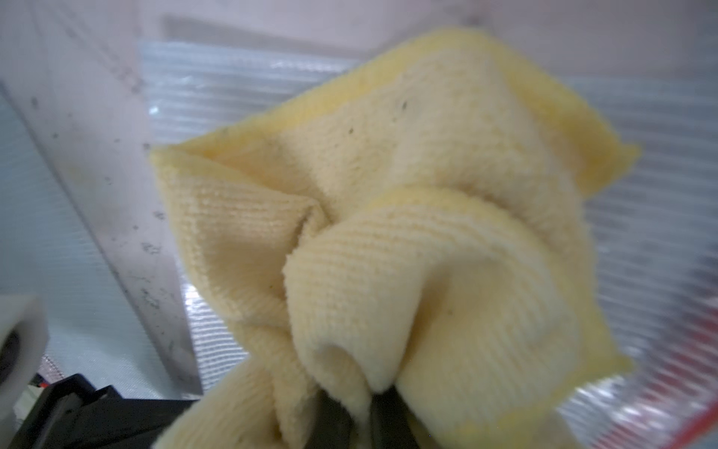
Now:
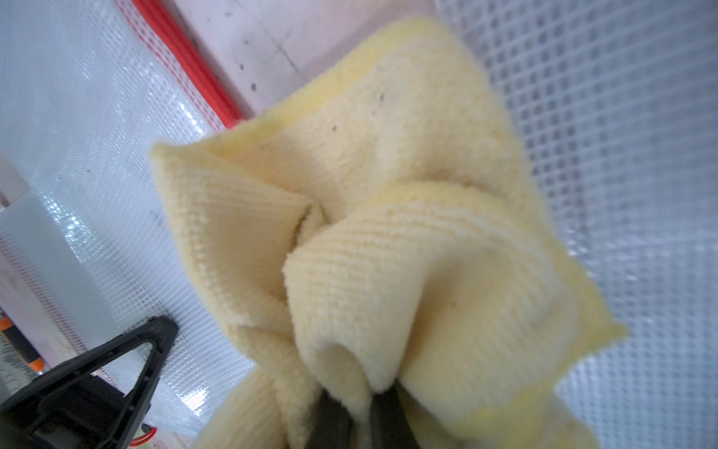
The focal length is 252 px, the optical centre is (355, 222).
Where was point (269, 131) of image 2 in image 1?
moved
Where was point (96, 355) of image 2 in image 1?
moved
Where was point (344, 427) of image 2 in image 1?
on the gripper
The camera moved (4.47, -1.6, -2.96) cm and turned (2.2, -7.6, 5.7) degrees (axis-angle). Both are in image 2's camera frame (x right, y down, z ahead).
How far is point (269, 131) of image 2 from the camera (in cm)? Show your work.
Same point in image 1: it moved, so can't triangulate
Depth ≈ 7.3 cm
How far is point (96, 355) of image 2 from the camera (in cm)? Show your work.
Same point in image 1: it moved, so can't triangulate
Depth ≈ 15.4 cm
